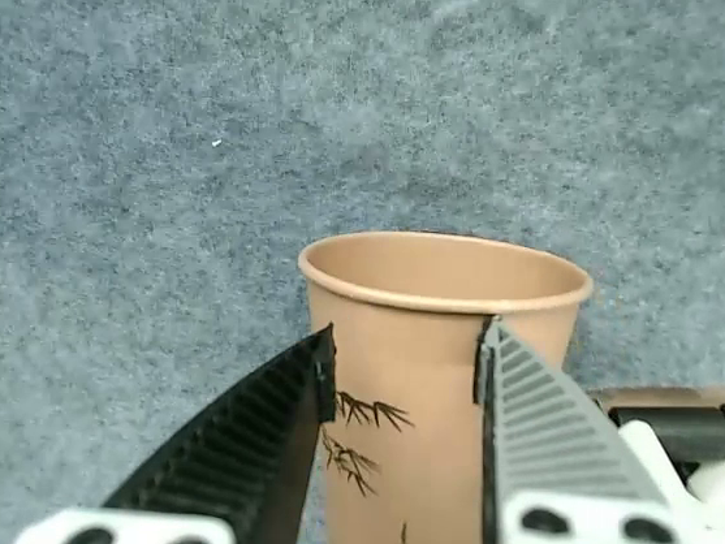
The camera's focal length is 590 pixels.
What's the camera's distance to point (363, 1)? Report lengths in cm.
16 centimeters
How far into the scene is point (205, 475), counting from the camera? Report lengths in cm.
9 centimeters
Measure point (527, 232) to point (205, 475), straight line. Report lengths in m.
0.13 meters
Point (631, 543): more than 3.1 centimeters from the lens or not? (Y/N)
Y
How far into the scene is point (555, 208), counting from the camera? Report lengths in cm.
18 centimeters
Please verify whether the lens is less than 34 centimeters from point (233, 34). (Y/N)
Y
